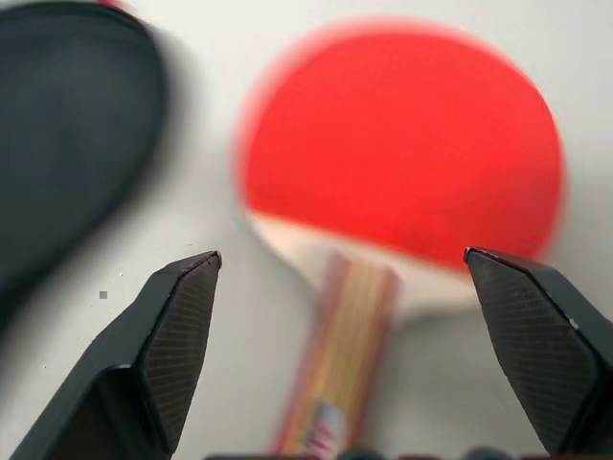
[request] How far is the point at [46, 342] from where the picture was taken in inches? Roughly is fine. Answer in a sentence.
[reply] From the lens, the point at [46, 342] is about 6 inches away.
[request] What's farther from the viewpoint: the point at [127, 35] or the point at [109, 228]? Answer in a sentence.
[reply] Comparing how far the point at [127, 35] and the point at [109, 228] are from the camera, the farther is the point at [127, 35].
[request] distance camera the point at [511, 262]
In inches, please. Roughly is fine. Answer in a sentence.
[reply] Along the camera's viewing axis, the point at [511, 262] is 3 inches out.
